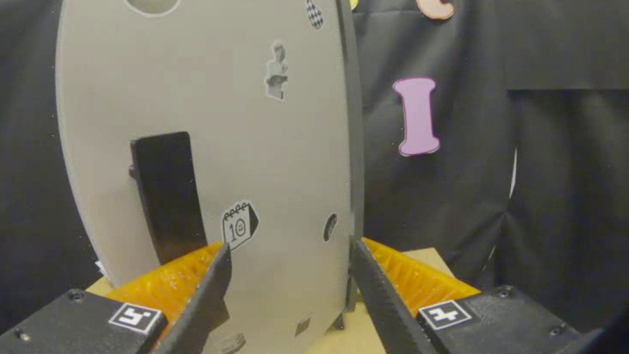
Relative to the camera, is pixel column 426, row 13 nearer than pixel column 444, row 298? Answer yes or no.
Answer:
No
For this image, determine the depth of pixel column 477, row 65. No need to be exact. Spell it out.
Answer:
Seventy-seven centimetres
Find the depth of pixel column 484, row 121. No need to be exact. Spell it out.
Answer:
Eighty-four centimetres
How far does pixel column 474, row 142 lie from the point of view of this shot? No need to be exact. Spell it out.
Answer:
Eighty-seven centimetres
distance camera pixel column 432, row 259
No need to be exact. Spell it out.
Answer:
Eighty-four centimetres
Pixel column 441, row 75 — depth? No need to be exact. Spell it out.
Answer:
Eighty-one centimetres
